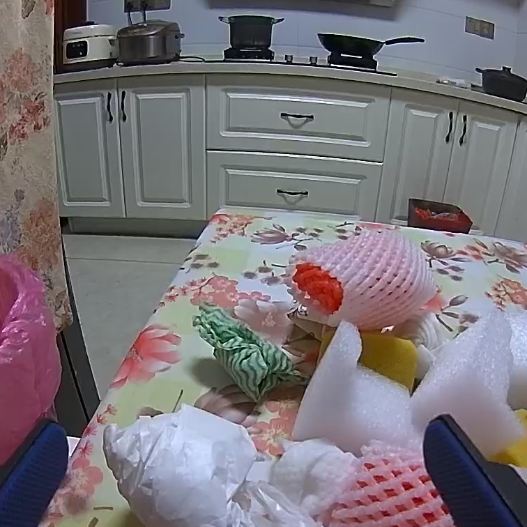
1. Quick one: the green wrapper narrower than 1.4 centimeters?
no
2. Look at the green wrapper. Is the crumpled white plastic bag at (x=207, y=478) closer to the camera than that, or farther?
closer
3. If the crumpled white plastic bag at (x=207, y=478) is your reference, is the green wrapper up or down in this image?
up
